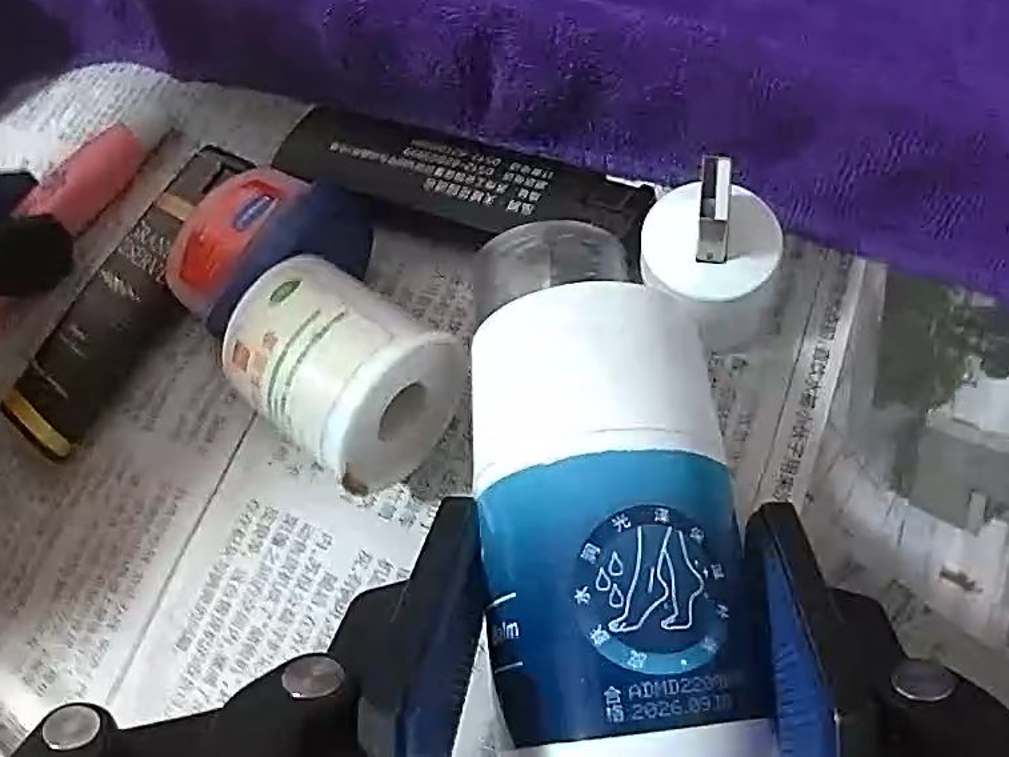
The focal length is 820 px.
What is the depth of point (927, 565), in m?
0.12
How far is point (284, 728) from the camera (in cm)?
6.7
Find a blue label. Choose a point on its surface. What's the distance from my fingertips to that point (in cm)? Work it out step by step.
Where the fingertips would meet: pixel (623, 537), depth ~ 12.9 cm
Blue label: pixel (627, 607), depth ~ 8.9 cm
Forward = object depth - fingertip depth = 8.9 - 12.9 = -4.0 cm
Right of the fingertips ~ 0.0 cm
Down from the fingertips ~ -0.3 cm
Total distance = sqrt(forward**2 + right**2 + down**2) = sqrt((-4.0)**2 + 0.0**2 + (-0.3)**2) = 4.0 cm
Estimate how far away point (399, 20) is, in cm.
14.7
